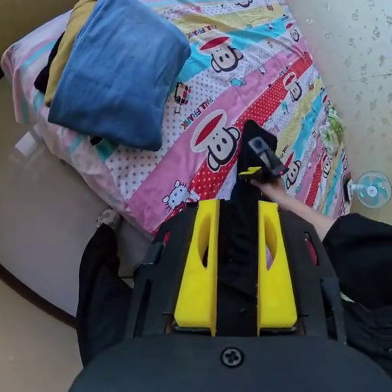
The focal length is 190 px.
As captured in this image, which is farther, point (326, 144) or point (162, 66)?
point (326, 144)

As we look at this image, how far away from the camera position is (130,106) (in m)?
0.32

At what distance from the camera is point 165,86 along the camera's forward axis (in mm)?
368

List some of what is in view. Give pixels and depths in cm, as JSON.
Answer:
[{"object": "bedsheet", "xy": [265, 98], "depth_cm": 67.1}]

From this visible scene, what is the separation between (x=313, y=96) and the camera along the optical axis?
3.049 feet

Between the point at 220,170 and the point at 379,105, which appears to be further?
the point at 379,105

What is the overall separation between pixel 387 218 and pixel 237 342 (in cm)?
232.6

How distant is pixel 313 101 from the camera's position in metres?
0.93

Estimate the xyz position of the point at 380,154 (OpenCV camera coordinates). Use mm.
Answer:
(1434, -366, 1042)

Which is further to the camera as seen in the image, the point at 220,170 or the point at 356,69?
the point at 356,69

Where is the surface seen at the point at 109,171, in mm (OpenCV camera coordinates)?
(-178, -51, 382)

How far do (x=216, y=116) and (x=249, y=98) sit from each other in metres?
0.18

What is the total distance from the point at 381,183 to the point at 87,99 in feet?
5.66

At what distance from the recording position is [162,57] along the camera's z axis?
1.111 feet

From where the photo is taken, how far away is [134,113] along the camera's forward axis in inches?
13.03

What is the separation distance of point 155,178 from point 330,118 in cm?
126.2

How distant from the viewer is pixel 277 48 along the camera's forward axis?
0.72 m

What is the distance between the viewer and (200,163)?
0.51 m
